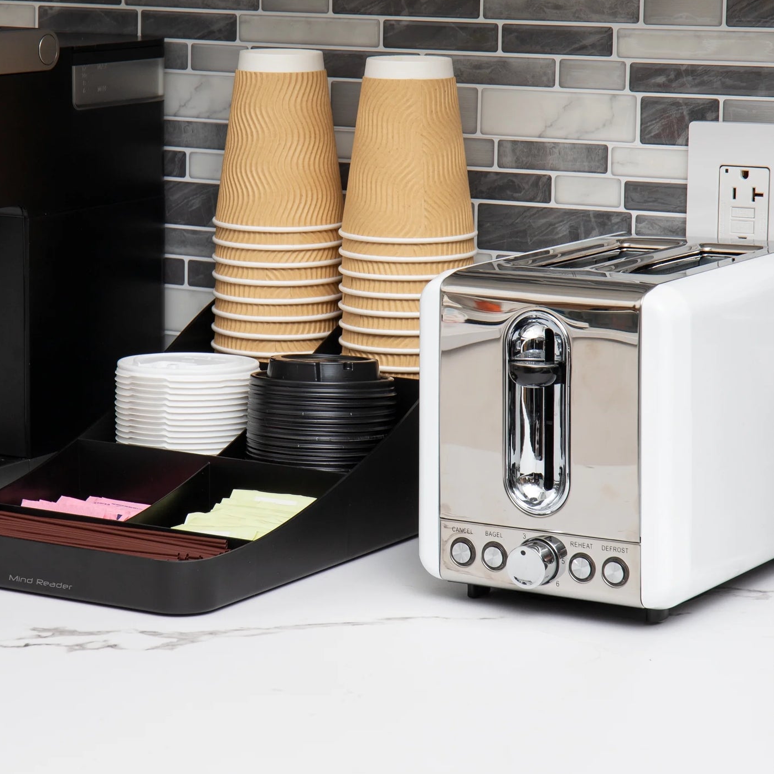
### In terms of distance from the camera, does the point at (x=453, y=320) exceed the point at (x=529, y=72)?
nope

### distance camera the black condiment organizer at (x=181, y=492)
Give it in m. Digits only.
1.41

### Can you tell if the point at (x=682, y=311) is closer to the camera than the ribbed paper coffee cup at (x=408, y=153)?
yep

